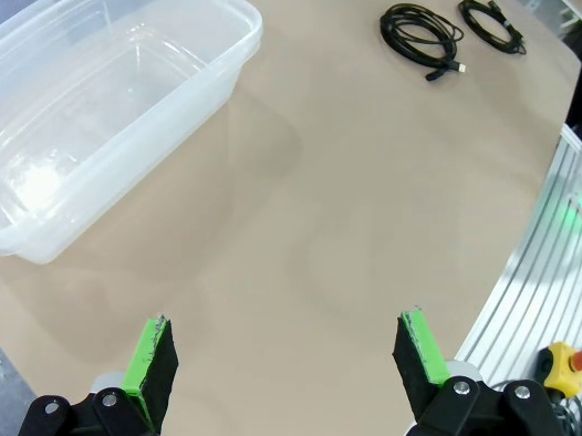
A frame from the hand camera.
30 cm — is pixel (387, 65) closer than that to the camera? True or false?
Answer: False.
Could you estimate how far pixel (326, 206) is from the camera?
Answer: About 42.8 cm.
What's the depth to pixel (567, 155)?
Answer: About 81.8 cm.
Estimate how far pixel (525, 310) lies from pixel (326, 206) in the physical scene.
Answer: About 45.5 cm.
I need to know which of pixel (92, 74) and pixel (525, 310) is farther from the camera.
Answer: Pixel (525, 310).
camera to pixel (456, 125) distance pls
Answer: About 53.2 cm.
